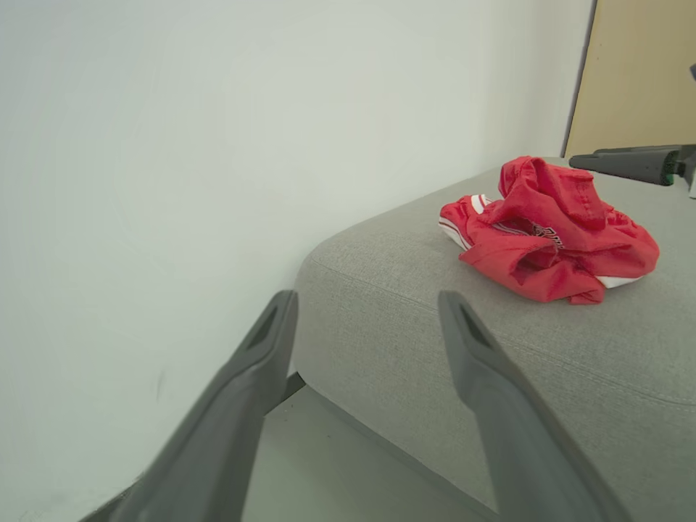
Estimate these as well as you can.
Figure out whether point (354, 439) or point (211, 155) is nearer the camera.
point (211, 155)
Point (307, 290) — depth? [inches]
20 in
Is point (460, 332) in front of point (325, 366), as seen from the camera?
yep
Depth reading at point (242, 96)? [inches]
18 in
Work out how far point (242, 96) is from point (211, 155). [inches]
3 in
